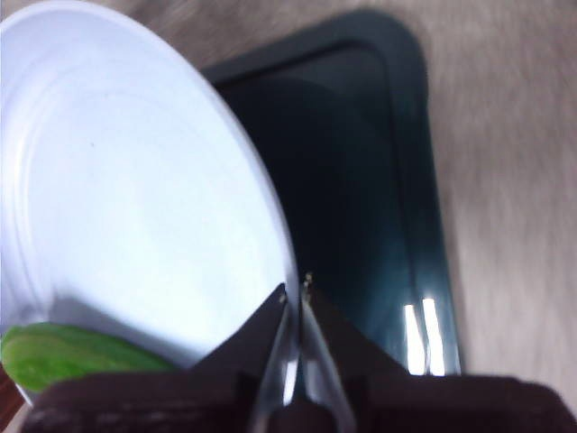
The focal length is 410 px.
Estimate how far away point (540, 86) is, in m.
0.14
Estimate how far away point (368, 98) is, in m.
0.16
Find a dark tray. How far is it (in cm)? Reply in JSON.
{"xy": [329, 99], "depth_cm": 16.8}
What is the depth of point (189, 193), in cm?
15.7
